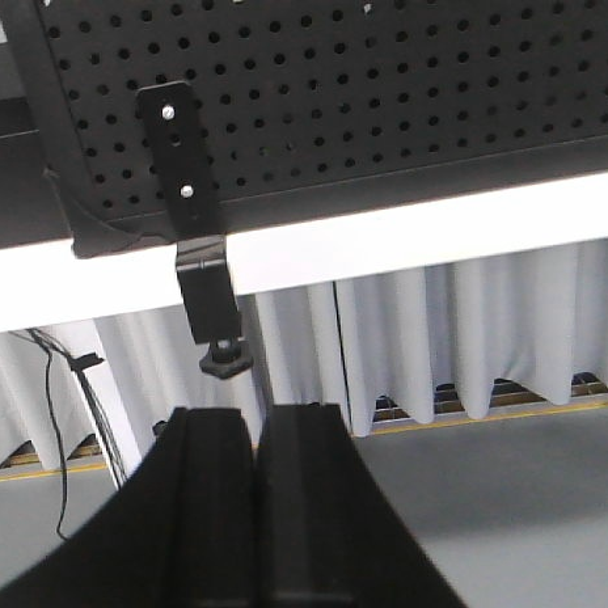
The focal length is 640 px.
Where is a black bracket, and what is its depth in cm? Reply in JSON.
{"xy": [167, 105], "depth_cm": 35.0}
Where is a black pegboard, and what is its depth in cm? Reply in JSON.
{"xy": [320, 92], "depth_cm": 35.0}
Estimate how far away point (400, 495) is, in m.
1.26
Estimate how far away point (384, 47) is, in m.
0.34
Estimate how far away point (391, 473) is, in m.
1.31
